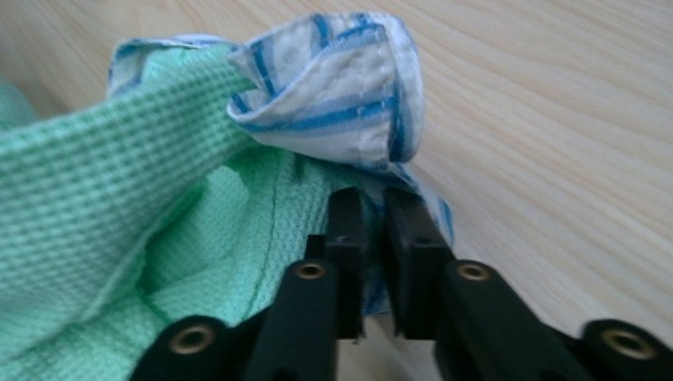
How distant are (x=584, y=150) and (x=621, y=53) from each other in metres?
0.06

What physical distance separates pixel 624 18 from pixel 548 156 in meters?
0.09

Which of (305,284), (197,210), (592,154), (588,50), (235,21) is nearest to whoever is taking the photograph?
(305,284)

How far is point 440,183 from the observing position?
12.7cm

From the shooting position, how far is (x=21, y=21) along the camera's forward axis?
0.19m

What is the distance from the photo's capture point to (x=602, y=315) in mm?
103

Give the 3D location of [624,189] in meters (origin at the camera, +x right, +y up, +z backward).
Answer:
(0.103, 0.000, -0.122)

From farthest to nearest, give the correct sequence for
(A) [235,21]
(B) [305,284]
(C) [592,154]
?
1. (A) [235,21]
2. (C) [592,154]
3. (B) [305,284]

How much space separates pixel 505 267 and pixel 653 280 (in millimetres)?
44

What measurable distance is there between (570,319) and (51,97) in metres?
0.23

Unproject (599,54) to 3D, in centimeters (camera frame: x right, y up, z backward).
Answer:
(11.7, 6.0, -15.2)

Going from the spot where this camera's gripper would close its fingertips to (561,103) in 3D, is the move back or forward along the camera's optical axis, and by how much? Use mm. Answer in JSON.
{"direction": "forward", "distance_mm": 28}

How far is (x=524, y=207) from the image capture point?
0.396ft

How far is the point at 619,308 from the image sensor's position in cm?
10.4

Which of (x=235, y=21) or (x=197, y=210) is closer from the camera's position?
(x=197, y=210)

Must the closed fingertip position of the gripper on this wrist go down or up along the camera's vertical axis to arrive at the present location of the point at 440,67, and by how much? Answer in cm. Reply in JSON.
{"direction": "up", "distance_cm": 6.1}

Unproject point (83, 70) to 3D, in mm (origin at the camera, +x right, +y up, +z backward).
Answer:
(-123, 58, -166)

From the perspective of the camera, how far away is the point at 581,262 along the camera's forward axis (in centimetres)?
11.1

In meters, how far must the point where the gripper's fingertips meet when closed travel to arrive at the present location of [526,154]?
0.07

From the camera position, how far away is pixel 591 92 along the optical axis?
14.2 centimetres

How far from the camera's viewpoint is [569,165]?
127mm

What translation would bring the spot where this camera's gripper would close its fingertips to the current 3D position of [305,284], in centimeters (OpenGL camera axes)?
(-1.4, -1.1, 5.0)

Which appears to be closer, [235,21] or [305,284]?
[305,284]

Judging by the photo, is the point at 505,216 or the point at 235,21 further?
the point at 235,21

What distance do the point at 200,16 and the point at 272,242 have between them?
0.15 meters

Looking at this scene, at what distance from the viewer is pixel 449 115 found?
14.1cm
